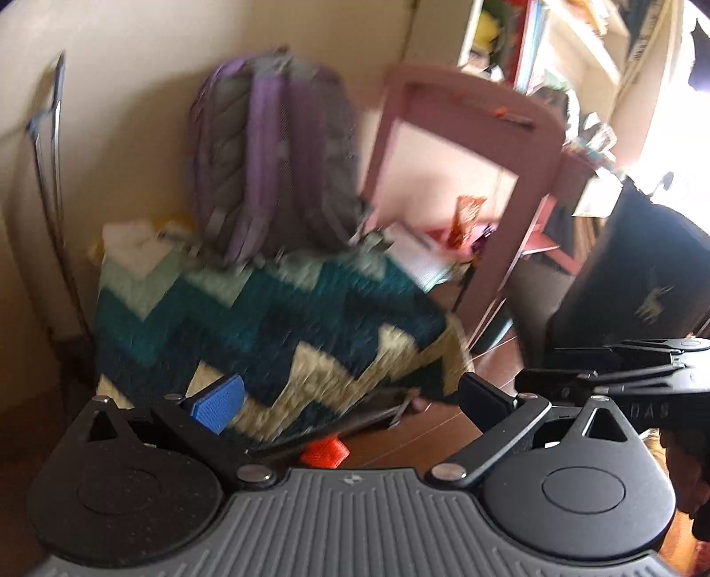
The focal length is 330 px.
1. Length of the straight line joining point (348, 172) and point (386, 130)? Give it in inches. Digits only.
9.1
2. Point (384, 225): less than 30 in from camera? Return a boolean.
false
3. Estimate the camera's range to point (348, 172). Give it in inches. Digits only.
25.5
4. From where this photo was taken, how far away is point (146, 173)? Give it in inches. Digits only.
22.9
5. I need to know: is point (386, 130) nearer the camera than point (424, 264) is? Return a boolean.
true
